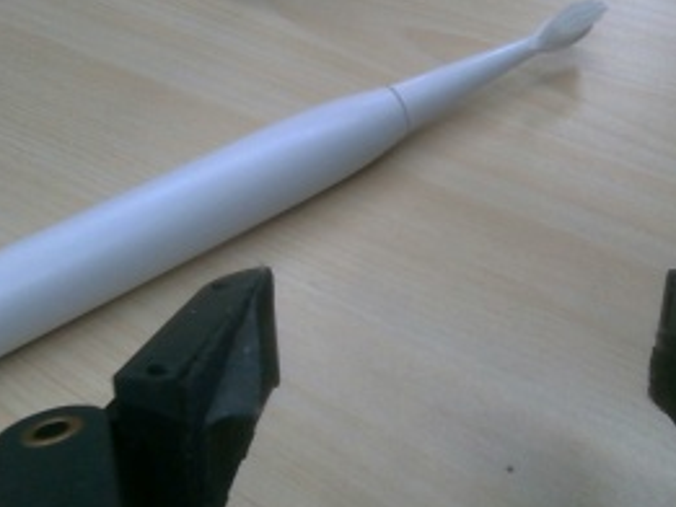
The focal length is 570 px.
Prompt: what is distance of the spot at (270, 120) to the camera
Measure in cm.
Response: 20.8 cm.

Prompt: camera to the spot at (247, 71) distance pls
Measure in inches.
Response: 8.8 in.

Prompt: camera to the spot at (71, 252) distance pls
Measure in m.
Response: 0.163 m.

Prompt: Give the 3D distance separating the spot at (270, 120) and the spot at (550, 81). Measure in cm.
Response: 10.2 cm.

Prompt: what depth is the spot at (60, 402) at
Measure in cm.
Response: 16.1 cm.

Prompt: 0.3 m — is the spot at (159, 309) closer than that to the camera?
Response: Yes.

